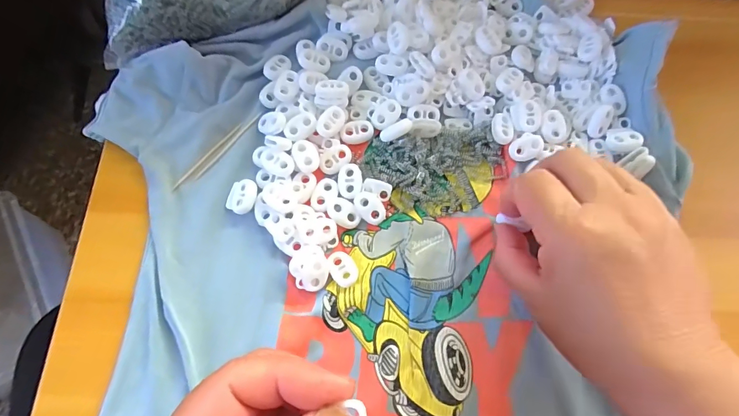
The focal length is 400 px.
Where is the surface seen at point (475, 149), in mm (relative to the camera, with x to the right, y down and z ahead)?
(71, -39, 265)

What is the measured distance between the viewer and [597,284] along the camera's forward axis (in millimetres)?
170

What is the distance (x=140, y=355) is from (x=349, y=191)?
0.491 ft

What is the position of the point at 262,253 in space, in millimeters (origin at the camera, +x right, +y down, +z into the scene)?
(-65, 27, 241)

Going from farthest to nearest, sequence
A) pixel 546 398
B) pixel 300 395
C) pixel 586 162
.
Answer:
pixel 546 398
pixel 586 162
pixel 300 395

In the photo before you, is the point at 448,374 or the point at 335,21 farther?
the point at 335,21

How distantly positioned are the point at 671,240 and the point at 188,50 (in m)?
0.29

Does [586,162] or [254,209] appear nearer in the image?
[586,162]

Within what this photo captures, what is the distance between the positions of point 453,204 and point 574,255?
91 mm

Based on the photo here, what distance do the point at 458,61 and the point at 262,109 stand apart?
0.452ft

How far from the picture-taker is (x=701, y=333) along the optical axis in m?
0.17

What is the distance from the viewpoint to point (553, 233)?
0.18 meters

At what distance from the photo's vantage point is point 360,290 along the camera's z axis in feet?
0.76

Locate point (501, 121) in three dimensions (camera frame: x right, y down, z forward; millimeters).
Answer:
(88, -57, 263)

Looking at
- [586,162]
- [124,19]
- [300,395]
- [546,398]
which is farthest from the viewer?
[124,19]

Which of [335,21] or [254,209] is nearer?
[254,209]

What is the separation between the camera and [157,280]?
0.23 m

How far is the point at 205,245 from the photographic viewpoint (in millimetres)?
241

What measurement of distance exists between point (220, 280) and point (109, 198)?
0.321ft

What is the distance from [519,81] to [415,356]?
7.63 inches

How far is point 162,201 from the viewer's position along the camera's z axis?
0.813 feet

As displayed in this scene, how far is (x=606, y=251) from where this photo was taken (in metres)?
0.17

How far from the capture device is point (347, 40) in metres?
0.28
